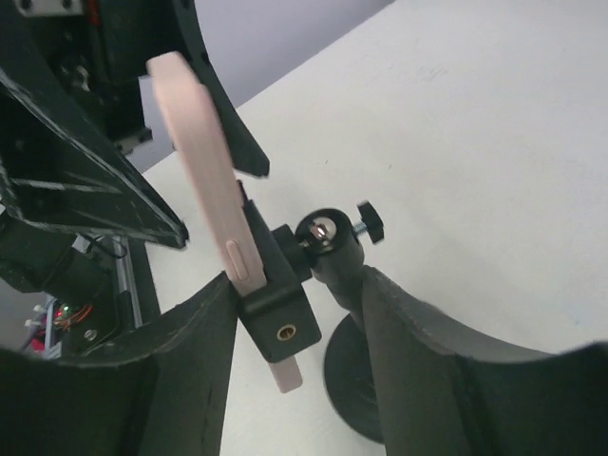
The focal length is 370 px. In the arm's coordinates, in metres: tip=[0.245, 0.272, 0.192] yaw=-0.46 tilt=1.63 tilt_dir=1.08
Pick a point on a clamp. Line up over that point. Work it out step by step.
Clamp: pixel (280, 318)
Where the gripper would land: (301, 276)
Gap right in the image ≈ -0.005 m
Gap up in the image ≈ -0.021 m
Image right, in the arm's axes = (cos(yaw), sin(yaw)) = (cos(-0.46), sin(-0.46)) = (0.896, -0.444)
Image up, in the arm's axes = (-sin(yaw), cos(yaw)) = (0.444, 0.896)
Move = gap right · image right + gap up · image up = -0.005 · (0.896, -0.444) + (-0.021) · (0.444, 0.896) = (-0.014, -0.017) m
New position = tip + move = (0.245, 0.272) + (-0.014, -0.017) = (0.231, 0.255) m
Length of the move = √((-0.014)² + (-0.017)²) = 0.022 m
Already lined up (within 0.02 m)? 0.022 ≥ 0.02, so no
